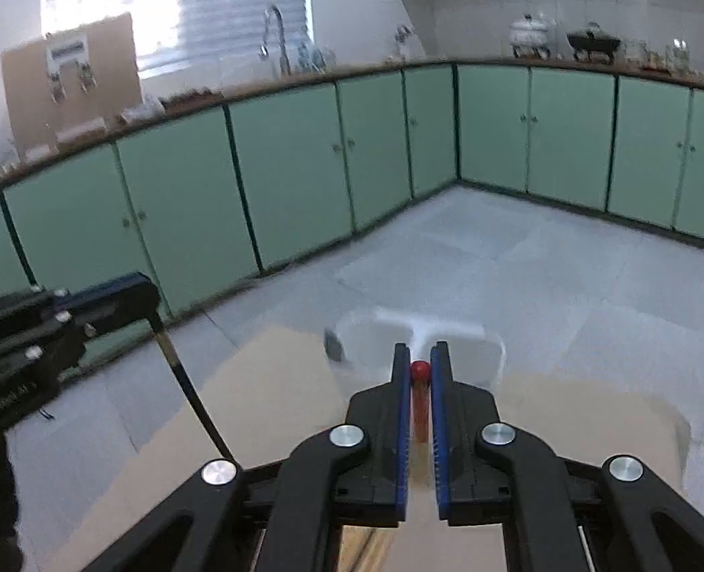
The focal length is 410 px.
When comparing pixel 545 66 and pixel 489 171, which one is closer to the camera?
pixel 545 66

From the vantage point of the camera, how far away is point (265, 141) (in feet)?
4.900

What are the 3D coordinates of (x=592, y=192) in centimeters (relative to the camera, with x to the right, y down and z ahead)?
(119.8, -45.9, 178.6)

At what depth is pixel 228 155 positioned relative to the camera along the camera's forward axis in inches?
56.18

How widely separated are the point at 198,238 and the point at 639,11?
2.497 meters

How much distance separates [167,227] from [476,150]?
5.644ft

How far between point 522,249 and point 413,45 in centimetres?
162.5

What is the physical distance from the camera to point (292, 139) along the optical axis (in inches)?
61.41

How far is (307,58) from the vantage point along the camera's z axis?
2008 mm

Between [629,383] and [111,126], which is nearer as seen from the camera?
[629,383]

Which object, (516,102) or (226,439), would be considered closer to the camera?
(226,439)

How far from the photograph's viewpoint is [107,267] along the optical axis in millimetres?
1261

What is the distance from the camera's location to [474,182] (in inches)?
92.44

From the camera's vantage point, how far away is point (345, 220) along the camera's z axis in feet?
6.171

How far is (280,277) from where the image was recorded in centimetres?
176.2

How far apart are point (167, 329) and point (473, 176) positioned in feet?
6.084

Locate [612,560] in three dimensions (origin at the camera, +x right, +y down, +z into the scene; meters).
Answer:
(0.039, 0.047, 0.046)
